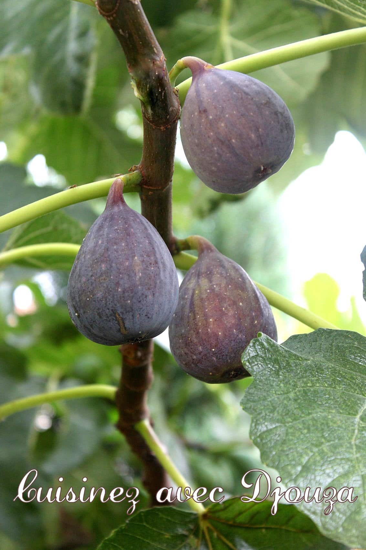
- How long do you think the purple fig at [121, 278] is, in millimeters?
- 69 mm
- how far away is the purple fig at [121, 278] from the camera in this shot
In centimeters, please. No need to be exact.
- 33 cm
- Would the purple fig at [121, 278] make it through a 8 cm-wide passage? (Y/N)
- Y
